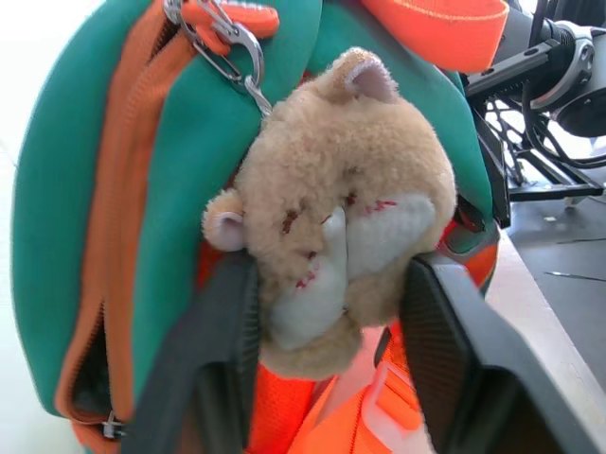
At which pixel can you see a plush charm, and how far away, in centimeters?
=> (345, 189), 8 cm
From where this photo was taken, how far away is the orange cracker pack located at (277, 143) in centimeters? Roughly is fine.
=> I can't tell, because I don't see any orange cracker pack.
